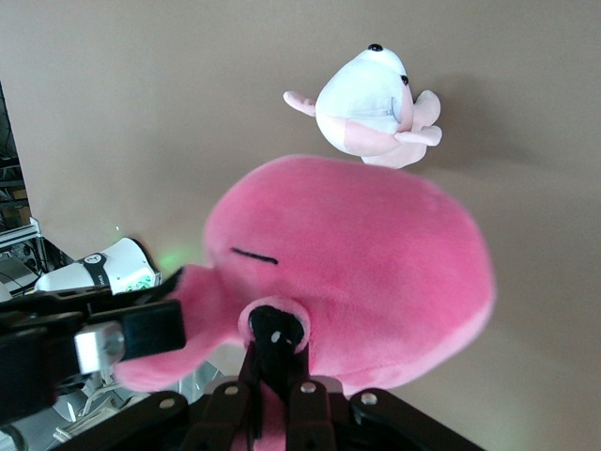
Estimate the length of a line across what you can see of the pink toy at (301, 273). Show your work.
Real size ≈ 13.3 cm
Edge pixels: (183, 272), (492, 277)
Apparent size = √((492 − 183)² + (277 − 272)²) = 309 px
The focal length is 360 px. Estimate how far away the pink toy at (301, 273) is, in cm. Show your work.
Depth = focal length × real size ÷ apparent size = 360 × 13.3 ÷ 309 = 15.5 cm
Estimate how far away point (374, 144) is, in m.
0.379
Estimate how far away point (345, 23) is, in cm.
50.2
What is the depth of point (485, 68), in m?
0.428
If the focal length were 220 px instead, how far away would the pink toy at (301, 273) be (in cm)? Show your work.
Depth = focal length × real size ÷ apparent size = 220 × 13.3 ÷ 309 = 9.5 cm
